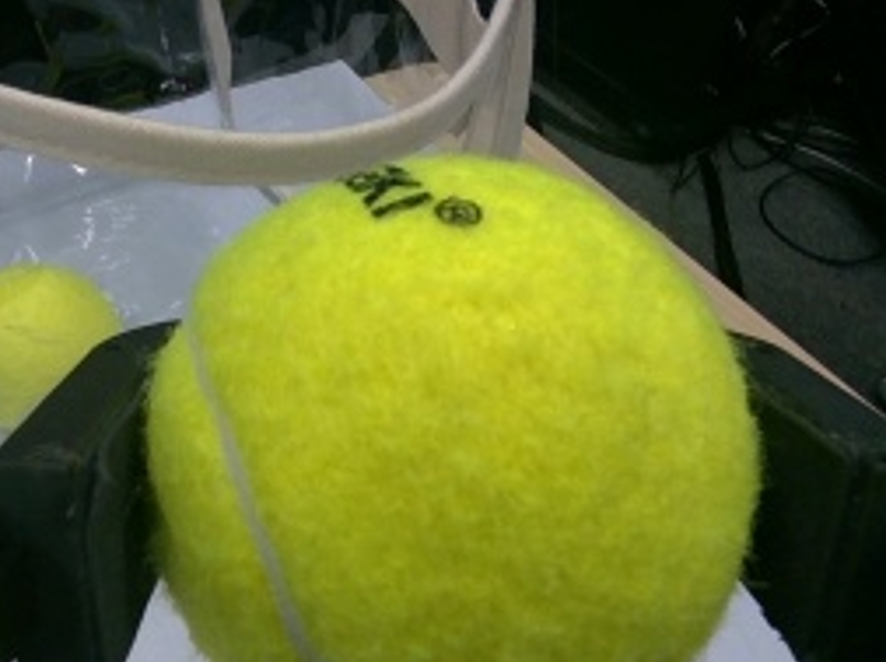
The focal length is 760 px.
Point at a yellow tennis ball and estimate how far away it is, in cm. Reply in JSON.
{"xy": [453, 439], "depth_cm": 6.1}
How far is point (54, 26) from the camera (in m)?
0.38
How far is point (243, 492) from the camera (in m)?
0.07
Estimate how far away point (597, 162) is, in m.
1.59
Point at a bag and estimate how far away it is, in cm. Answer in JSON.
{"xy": [36, 124], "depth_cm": 11.8}
